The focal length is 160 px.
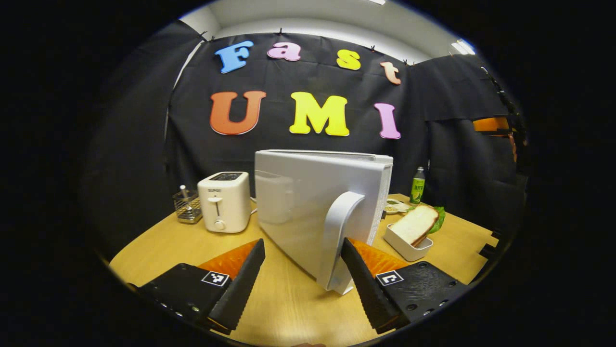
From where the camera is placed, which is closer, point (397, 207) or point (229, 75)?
point (397, 207)

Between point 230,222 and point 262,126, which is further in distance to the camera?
point 262,126

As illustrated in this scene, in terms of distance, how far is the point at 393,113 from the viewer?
2.838ft

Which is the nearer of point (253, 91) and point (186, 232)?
point (186, 232)

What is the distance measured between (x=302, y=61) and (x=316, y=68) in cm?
10.9

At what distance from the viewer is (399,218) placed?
485mm

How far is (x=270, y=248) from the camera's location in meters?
0.315

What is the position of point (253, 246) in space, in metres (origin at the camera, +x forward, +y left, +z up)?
(0.120, 0.047, -0.073)

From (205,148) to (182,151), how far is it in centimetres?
16.0

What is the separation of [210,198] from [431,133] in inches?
54.76

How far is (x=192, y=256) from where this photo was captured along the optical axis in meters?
0.224

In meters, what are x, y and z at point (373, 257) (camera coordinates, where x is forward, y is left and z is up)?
(0.096, -0.053, -0.072)

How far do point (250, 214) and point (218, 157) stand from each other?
44.5 centimetres

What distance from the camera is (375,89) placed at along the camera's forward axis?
2.700ft

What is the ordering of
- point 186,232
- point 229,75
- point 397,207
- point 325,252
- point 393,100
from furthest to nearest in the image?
point 393,100 → point 229,75 → point 397,207 → point 186,232 → point 325,252

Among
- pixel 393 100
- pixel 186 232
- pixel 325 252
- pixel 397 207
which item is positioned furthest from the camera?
pixel 393 100

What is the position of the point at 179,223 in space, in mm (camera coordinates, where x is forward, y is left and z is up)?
(347, 406, -174)

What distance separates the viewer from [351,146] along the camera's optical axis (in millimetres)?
858

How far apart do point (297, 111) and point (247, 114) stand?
0.277m

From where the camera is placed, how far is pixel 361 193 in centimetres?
13.2

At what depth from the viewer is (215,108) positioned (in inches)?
26.29

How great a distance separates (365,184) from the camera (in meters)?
0.129

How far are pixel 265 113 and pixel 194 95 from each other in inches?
19.08
